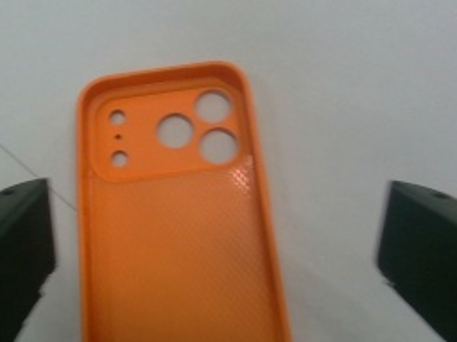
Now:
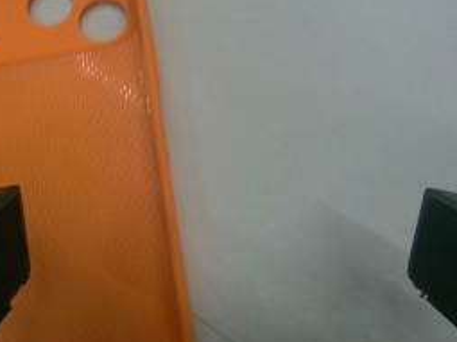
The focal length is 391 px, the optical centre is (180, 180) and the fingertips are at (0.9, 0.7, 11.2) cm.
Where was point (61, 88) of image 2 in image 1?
[186, 202]
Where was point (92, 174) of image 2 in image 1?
[214, 276]
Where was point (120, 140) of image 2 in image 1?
[236, 249]
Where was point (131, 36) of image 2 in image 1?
[242, 161]
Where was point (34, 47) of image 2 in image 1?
[163, 166]
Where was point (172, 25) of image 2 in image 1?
[275, 153]
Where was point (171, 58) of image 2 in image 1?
[274, 180]
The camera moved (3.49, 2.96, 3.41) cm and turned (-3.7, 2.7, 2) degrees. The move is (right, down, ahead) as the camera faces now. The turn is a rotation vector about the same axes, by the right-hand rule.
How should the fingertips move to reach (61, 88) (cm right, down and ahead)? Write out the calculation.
Match in image 1: (186, 202)
Lens distortion: small
Corrected for the turn = (186, 202) rotated by (3.7, -2.7, -2) degrees = (168, 177)
Parallax in x = 168 − 61 = 107 px
Pixels from centre = 168 − 180 = -12 px
Depth = (focal length × move right − pixels from centre × move ahead) / parallax = (391 × 3.49 − (-12) × 3.41) / 107 = (1364.59 − (-40.92)) / 107 = 1405.51 / 107 = 13.1 cm
Right of the camera = (x − centre x) × depth / focal length = (61 − 180) × 13.1 / 391 = -4.0 cm
Down from the camera = (y − centre y) × depth / focal length = (88 − 180) × 13.1 / 391 = -3.1 cm
From the fingertips = (right, down, depth) − fingertips = (-4.0, -3.1, 13.1) − (0.9, 0.7, 11.2) = (-4.9, -3.8, 1.9) cm
Would closing now pinch that exact spot? no
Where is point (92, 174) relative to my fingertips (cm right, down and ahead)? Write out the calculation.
Match in image 1: (214, 276)
Lens distortion: small
Corrected for the turn = (214, 276) rotated by (3.7, -2.7, -2) degrees = (198, 248)
Parallax in x = 198 − 92 = 106 px
Pixels from centre = 198 − 180 = 18 px
Depth = (focal length × move right − pixels from centre × move ahead) / parallax = (391 × 3.49 − 18 × 3.41) / 106 = (1364.59 − 61.38) / 106 = 1303.21 / 106 = 12.3 cm
Right of the camera = (x − centre x) × depth / focal length = (92 − 180) × 12.3 / 391 = -2.8 cm
Down from the camera = (y − centre y) × depth / focal length = (174 − 180) × 12.3 / 391 = -0.2 cm
From the fingertips = (right, down, depth) − fingertips = (-2.8, -0.2, 12.3) − (0.9, 0.7, 11.2) = (-3.7, -0.9, 1.1) cm
Would closing now pinch that exact spot? maybe
